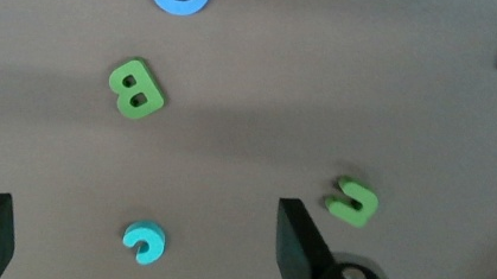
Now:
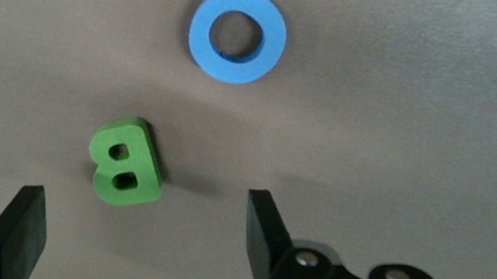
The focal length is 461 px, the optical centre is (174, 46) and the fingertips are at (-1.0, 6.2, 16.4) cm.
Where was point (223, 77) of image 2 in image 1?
[180, 12]
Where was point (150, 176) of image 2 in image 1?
[153, 92]
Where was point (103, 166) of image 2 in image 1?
[122, 94]
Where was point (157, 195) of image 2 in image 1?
[162, 103]
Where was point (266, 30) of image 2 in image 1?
out of view
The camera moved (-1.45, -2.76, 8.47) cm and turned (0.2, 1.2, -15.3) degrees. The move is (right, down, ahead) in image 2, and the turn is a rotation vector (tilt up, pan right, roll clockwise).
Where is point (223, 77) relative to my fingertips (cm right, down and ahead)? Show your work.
Same point in image 1: (180, 12)
Lens distortion: small
Corrected for the turn = (180, 12) rotated by (-0.2, -1.2, 15.3) degrees = (179, 15)
Parallax in y = 15 - 77 = -62 px
Pixels from centre = 15 - 46 = -31 px
Depth = (focal length * move down - pixels from centre * move ahead) / parallax = (461 * (-2.76) - (-31) * 8.47) / (-62) = (-1272.36 - (-262.57)) / (-62) = -1009.79 / (-62) = 16.3 cm
Right of the camera = (x - centre x) * depth / focal length = (223 - 174) * 16.3 / 461 = 1.7 cm
Down from the camera = (y - centre y) * depth / focal length = (77 - 46) * 16.3 / 461 = 1.1 cm
Offset = (right, down, depth) - fingertips = (1.7, 1.1, 16.3) - (-1.0, 6.2, 16.4) = (2.7, -5.1, -0.1) cm
Would closing now pinch that exact spot? no
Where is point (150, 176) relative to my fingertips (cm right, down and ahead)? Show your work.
Same point in image 1: (153, 92)
Lens distortion: small
Corrected for the turn = (153, 92) rotated by (-0.2, -1.2, 15.3) degrees = (132, 85)
Parallax in y = 85 - 176 = -91 px
Pixels from centre = 85 - 46 = 39 px
Depth = (focal length * move down - pixels from centre * move ahead) / parallax = (461 * (-2.76) - 39 * 8.47) / (-91) = (-1272.36 - 330.33) / (-91) = -1602.69 / (-91) = 17.6 cm
Right of the camera = (x - centre x) * depth / focal length = (150 - 174) * 17.6 / 461 = -0.9 cm
Down from the camera = (y - centre y) * depth / focal length = (176 - 46) * 17.6 / 461 = 5.0 cm
Offset = (right, down, depth) - fingertips = (-0.9, 5.0, 17.6) - (-1.0, 6.2, 16.4) = (0.1, -1.2, 1.2) cm
Would closing now pinch that exact spot? maybe
